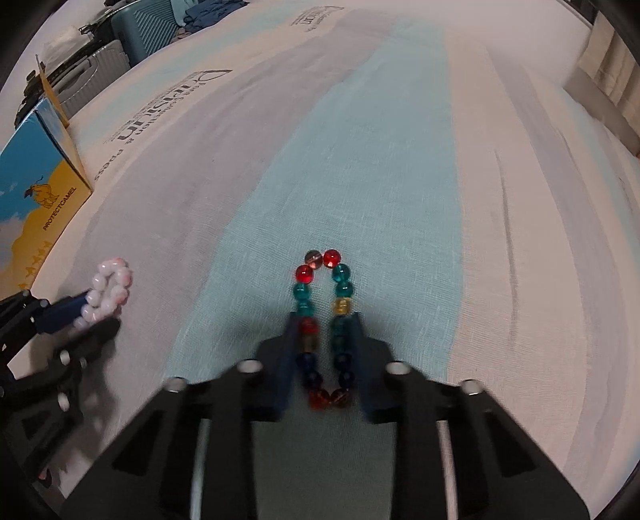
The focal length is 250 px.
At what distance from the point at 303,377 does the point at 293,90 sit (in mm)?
280

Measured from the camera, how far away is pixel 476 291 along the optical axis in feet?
0.431

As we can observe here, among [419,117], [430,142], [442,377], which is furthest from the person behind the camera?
[419,117]

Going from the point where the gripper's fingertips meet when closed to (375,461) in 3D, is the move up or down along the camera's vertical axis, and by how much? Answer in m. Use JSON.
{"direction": "down", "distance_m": 0.061}

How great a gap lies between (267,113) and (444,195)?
17.9 centimetres

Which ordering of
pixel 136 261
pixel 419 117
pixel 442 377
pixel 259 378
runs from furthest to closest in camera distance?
1. pixel 419 117
2. pixel 136 261
3. pixel 442 377
4. pixel 259 378

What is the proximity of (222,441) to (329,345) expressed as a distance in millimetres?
77

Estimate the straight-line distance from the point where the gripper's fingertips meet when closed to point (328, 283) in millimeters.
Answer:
25

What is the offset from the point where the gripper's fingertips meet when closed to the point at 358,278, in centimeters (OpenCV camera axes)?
(1.6, -2.7, 0.3)

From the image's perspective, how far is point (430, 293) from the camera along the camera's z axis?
0.130 meters

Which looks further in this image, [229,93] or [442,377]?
[229,93]

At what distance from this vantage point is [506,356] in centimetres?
11.2

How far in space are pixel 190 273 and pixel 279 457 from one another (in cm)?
11.1

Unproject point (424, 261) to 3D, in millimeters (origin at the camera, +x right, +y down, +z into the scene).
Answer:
(58, 1, 139)

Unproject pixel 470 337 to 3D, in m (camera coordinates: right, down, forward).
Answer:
(0.082, 0.044, 0.118)

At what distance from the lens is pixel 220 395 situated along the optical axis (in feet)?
0.198

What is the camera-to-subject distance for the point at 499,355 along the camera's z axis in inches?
4.43

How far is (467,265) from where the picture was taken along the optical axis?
14.0cm

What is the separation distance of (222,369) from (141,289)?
7.4cm

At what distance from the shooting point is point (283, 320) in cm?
12.0

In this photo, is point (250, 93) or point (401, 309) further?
point (250, 93)

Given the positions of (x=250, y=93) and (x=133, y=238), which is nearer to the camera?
(x=133, y=238)

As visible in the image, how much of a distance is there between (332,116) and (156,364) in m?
0.241

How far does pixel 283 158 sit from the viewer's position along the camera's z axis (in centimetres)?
17.4

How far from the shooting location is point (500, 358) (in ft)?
0.367

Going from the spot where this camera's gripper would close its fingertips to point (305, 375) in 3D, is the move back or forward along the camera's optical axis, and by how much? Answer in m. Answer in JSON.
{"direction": "back", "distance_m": 0.022}

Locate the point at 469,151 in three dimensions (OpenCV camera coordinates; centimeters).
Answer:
(14.3, -11.0, 20.0)
